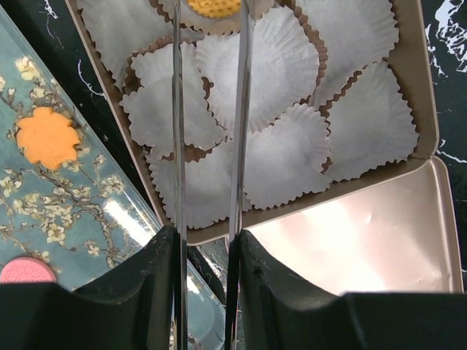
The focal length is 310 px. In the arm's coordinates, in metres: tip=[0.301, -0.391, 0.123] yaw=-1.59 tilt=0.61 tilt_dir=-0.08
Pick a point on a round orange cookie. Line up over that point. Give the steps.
Round orange cookie: pixel (218, 12)
Going straight down, the gripper lands at: (206, 192)
Gap right in the image ≈ 0.008 m
Gap up in the image ≈ 0.122 m
Image right, in the arm's axes = (cos(yaw), sin(yaw)) = (cos(-1.59), sin(-1.59)) = (-0.019, -1.000)
Image up, in the arm's axes = (-sin(yaw), cos(yaw)) = (1.000, -0.019)
Move = gap right × image right + gap up × image up = 0.008 × (-0.019, -1.000) + 0.122 × (1.000, -0.019) = (0.122, -0.010) m
New position = tip + move = (0.301, -0.391) + (0.122, -0.010) = (0.423, -0.401) m
Distance to move = √(0.122² + (-0.010)²) = 0.122 m
Lined up already (within 0.02 m)? 0.122 ≥ 0.02, so no
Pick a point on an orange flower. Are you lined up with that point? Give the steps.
Orange flower: pixel (47, 135)
Going straight down, the gripper lands at: (206, 192)
Gap right in the image ≈ -0.114 m
Gap up in the image ≈ 0.040 m
Image right, in the arm's axes = (cos(yaw), sin(yaw)) = (cos(-1.59), sin(-1.59)) = (-0.019, -1.000)
Image up, in the arm's axes = (-sin(yaw), cos(yaw)) = (1.000, -0.019)
Move = gap right × image right + gap up × image up = -0.114 × (-0.019, -1.000) + 0.040 × (1.000, -0.019) = (0.042, 0.113) m
New position = tip + move = (0.301, -0.391) + (0.042, 0.113) = (0.343, -0.278) m
Distance to move = √(0.042² + 0.113²) = 0.121 m
Lined up (within 0.02 m)? 0.121 ≥ 0.02, so no
